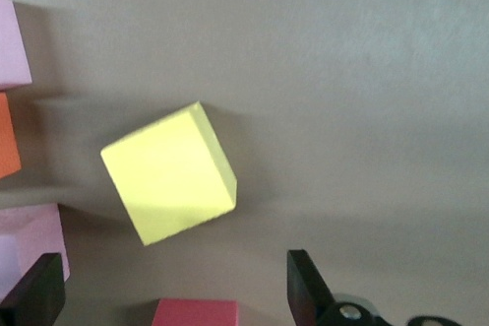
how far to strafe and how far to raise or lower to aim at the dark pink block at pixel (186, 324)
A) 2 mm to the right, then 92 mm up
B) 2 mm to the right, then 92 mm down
B) 2 mm to the right, then 92 mm down
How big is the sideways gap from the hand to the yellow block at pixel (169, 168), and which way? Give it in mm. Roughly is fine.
6 mm to the left
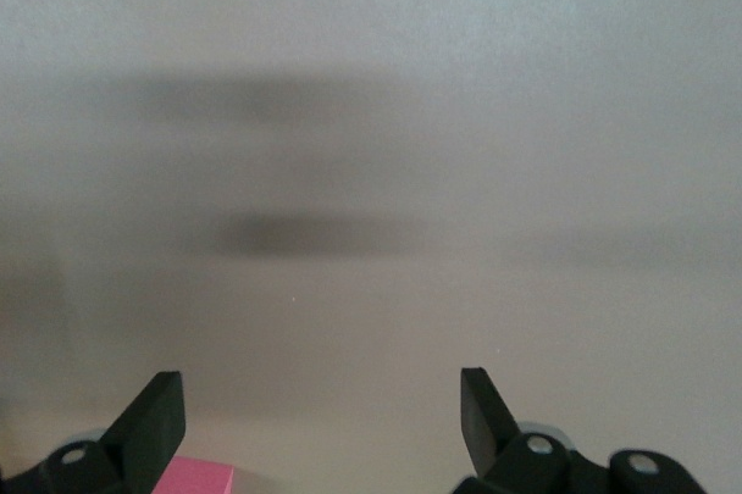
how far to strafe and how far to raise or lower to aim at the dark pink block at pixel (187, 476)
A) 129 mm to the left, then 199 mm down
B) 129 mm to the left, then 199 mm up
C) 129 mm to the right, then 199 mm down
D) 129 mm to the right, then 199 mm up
A) 129 mm to the left, then 199 mm down
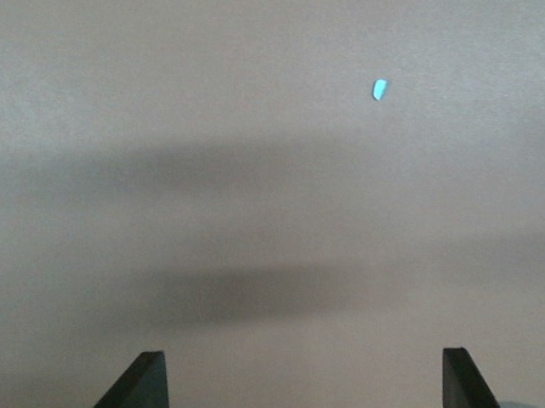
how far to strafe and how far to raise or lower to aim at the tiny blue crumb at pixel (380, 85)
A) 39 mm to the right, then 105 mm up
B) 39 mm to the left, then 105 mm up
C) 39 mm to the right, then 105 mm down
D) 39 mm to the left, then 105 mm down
A) 39 mm to the right, then 105 mm up
